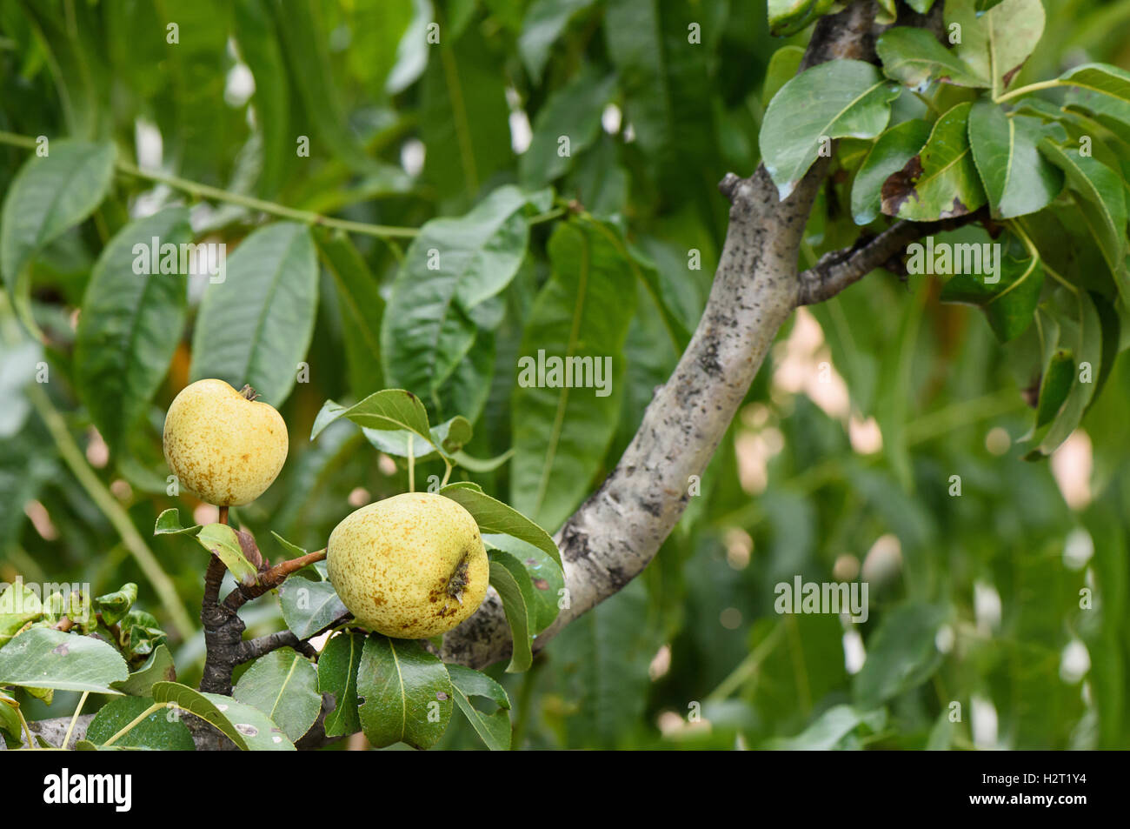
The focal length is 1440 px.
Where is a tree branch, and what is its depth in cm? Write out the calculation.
Location: (867, 257)
Opposite edges: (797, 290), (980, 211)
Size in the image = √((980 - 797)² + (290 - 211)²) = 199 px
True size ≈ 9.3 cm
Distance = focal length × true size / size in the image = 1440 × 9.3 / 199 = 67.3 cm
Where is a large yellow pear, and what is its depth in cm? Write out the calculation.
Location: (409, 564)
Opposite edges: (327, 558), (489, 571)
Size in the image = √((489 - 327)² + (571 - 558)²) = 163 px
True size ≈ 6.0 cm
Distance = focal length × true size / size in the image = 1440 × 6.0 / 163 = 53.0 cm
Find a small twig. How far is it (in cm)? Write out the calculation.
Location: (269, 579)
Opposite edges: (224, 606), (323, 550)
Size in the image = √((323 - 224)² + (606 - 550)²) = 114 px
True size ≈ 4.3 cm
Distance = focal length × true size / size in the image = 1440 × 4.3 / 114 = 54.3 cm
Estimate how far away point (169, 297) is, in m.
0.921
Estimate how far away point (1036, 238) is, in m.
0.701
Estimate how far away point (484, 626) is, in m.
0.635
